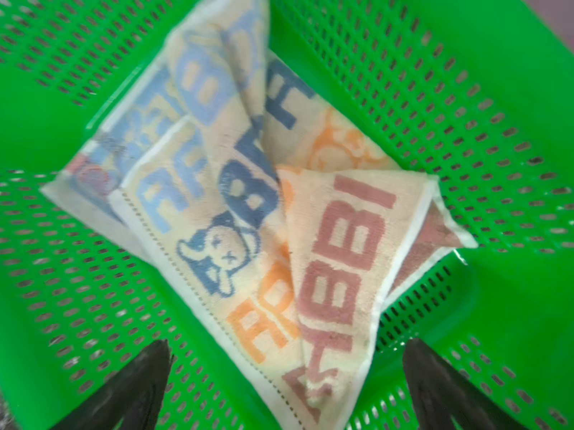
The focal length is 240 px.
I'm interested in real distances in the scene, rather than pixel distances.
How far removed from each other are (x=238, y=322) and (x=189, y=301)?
4.3 cm

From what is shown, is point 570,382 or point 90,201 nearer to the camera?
point 570,382

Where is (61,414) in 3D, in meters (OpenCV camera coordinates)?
(-0.111, 0.092, 0.117)

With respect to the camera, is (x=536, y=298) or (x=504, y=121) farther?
(x=536, y=298)

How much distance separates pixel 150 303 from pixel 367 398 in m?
0.17

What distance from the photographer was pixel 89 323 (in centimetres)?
14.4

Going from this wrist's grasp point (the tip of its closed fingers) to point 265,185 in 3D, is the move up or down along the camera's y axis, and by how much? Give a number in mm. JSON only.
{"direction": "up", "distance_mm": 68}

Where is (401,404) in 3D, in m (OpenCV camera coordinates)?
(0.076, 0.118, 0.161)

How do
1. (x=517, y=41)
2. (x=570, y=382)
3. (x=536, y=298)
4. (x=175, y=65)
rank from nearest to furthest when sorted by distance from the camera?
(x=517, y=41) → (x=570, y=382) → (x=536, y=298) → (x=175, y=65)

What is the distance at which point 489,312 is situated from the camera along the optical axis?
0.506ft

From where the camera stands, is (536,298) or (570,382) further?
(536,298)

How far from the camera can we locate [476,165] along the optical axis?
0.12 metres

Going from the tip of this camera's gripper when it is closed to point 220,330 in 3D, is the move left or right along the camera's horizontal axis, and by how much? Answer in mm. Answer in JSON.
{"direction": "left", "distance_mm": 50}

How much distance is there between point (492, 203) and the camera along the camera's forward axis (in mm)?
129

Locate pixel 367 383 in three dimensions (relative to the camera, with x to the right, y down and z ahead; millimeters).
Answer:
(59, 118, 180)

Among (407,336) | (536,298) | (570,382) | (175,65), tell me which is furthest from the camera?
(407,336)

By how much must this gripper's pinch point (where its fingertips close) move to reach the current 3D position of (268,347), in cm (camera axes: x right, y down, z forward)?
(-1.2, 3.9, 7.9)

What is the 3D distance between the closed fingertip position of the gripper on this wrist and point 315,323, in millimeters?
67

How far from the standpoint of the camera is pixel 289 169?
15.5 cm

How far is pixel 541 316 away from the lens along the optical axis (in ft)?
0.43

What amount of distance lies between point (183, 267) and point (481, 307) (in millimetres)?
211

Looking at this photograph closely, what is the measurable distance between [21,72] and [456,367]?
1.127 ft

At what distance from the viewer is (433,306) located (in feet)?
0.57

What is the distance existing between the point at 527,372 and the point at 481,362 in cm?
2.2

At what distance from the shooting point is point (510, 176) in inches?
4.40

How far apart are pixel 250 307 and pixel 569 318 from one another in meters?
0.17

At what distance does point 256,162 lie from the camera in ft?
0.51
